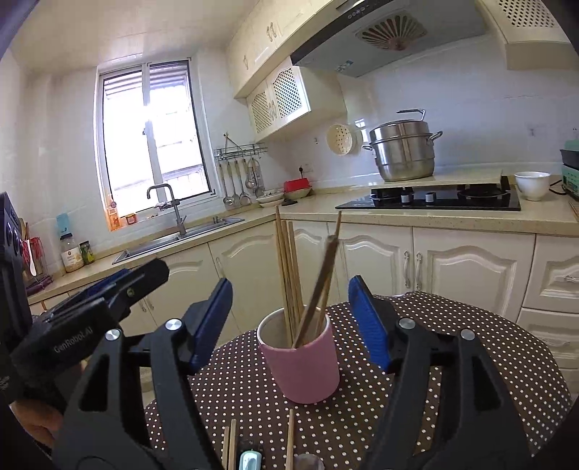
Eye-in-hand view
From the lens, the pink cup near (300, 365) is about 19.0 cm away.
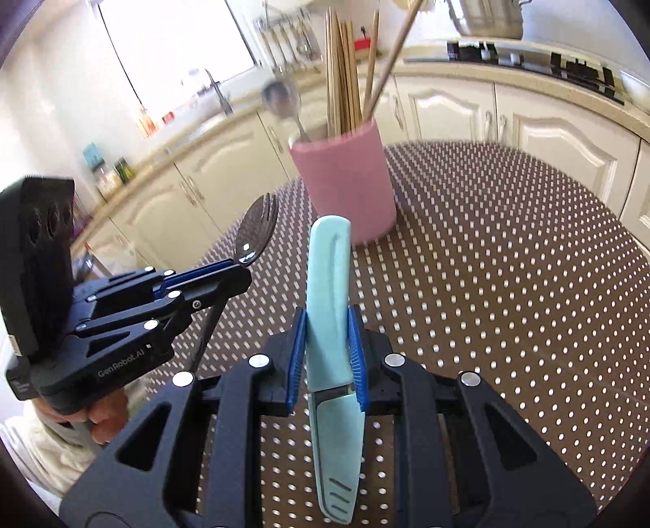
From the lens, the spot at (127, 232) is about 89.4 cm away.
